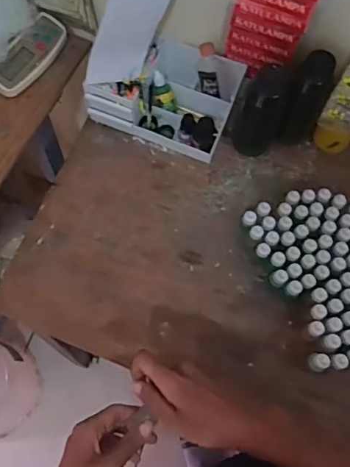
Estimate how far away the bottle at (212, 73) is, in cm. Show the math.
Opposite edges: (207, 41), (212, 96)
Real size ≈ 9.1 cm
Size in pixels = √((212 - 207)² + (96 - 41)²) = 55 px
Focal length ≈ 500 px
Depth = focal length × real size / size in pixels = 500 × 9.1 / 55 = 82.7 cm
